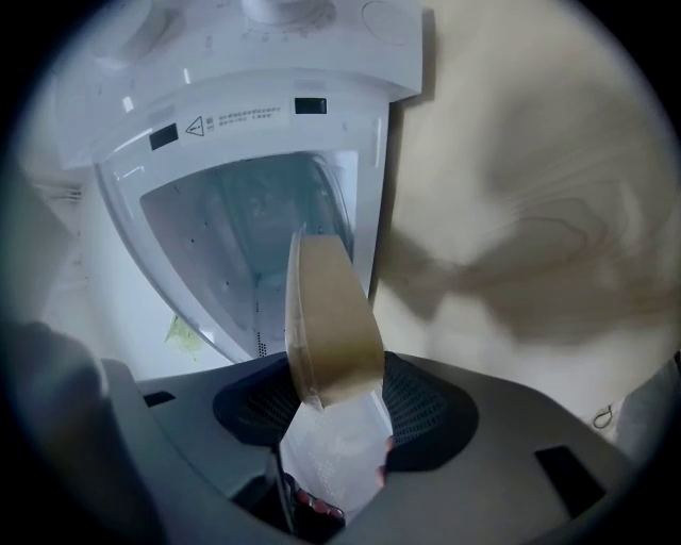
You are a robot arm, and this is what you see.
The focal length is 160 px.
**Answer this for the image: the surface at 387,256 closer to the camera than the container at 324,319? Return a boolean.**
false

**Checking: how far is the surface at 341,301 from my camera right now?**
around 9.7 centimeters

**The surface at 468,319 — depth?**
around 11.3 centimeters

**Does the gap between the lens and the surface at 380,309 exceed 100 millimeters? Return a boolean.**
true

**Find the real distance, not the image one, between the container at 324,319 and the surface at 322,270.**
around 3.4 centimeters

